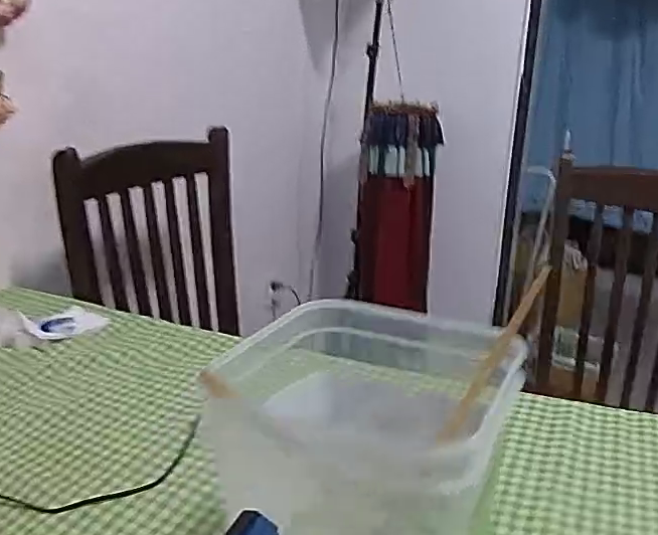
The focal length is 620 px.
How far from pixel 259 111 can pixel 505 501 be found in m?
1.382

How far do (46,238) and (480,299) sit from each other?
4.675 ft

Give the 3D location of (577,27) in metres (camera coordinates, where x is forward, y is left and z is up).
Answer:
(2.780, -1.162, 1.243)

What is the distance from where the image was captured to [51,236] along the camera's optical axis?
3.592 feet

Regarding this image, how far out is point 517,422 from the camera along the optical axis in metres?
0.581

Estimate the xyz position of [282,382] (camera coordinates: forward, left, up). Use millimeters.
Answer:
(374, 30, -69)

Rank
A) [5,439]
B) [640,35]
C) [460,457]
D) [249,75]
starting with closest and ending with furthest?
[460,457] < [5,439] < [249,75] < [640,35]

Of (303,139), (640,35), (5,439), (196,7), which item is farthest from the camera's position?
(640,35)

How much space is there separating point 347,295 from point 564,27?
6.149 feet

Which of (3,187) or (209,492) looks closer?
(209,492)

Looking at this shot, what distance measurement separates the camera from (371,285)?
1.851 metres

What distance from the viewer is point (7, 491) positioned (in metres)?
0.473

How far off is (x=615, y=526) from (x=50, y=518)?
0.459 metres

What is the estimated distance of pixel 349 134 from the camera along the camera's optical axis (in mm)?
1895

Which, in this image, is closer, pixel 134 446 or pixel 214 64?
pixel 134 446

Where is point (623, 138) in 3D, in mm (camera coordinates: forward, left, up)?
(2824, -1436, 686)

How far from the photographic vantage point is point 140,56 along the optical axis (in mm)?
1212

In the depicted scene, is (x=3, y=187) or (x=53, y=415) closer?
(x=53, y=415)

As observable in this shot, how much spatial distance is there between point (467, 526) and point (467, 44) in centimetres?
176.7

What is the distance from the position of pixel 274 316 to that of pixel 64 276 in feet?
2.670

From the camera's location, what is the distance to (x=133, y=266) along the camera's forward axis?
3.429 feet

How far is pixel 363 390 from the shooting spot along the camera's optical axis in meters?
0.400

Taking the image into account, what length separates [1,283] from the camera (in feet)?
3.262
